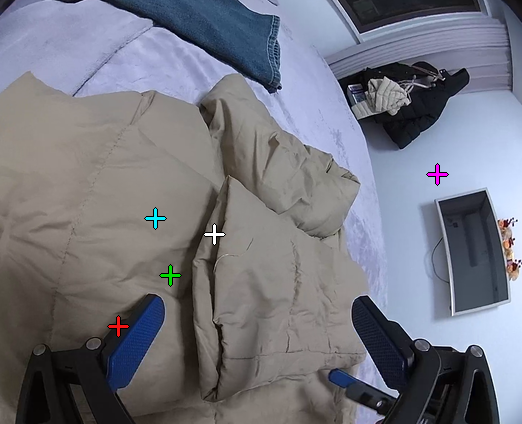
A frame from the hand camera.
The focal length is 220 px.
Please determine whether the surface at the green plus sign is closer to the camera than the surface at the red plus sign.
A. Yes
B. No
B
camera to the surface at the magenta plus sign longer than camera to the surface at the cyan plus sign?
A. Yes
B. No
A
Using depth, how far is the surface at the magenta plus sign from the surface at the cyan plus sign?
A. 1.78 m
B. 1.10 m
A
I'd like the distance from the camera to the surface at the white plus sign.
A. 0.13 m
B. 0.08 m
A
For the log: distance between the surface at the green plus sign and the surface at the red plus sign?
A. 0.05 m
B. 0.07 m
A
